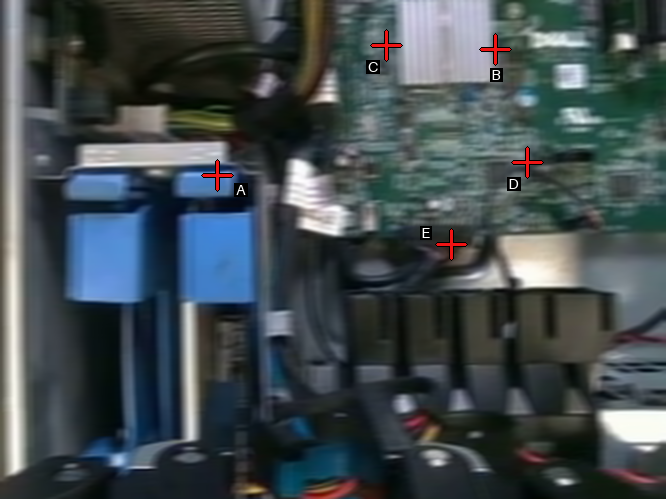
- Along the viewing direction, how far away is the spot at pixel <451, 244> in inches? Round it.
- 14 inches
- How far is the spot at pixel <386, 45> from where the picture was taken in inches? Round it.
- 14 inches
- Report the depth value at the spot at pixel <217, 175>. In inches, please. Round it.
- 8 inches
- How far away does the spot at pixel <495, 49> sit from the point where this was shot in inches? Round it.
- 14 inches
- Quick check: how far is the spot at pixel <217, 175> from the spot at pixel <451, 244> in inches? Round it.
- 7 inches
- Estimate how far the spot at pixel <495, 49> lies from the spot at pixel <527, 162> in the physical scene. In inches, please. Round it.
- 2 inches
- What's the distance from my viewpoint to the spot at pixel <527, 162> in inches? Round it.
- 14 inches
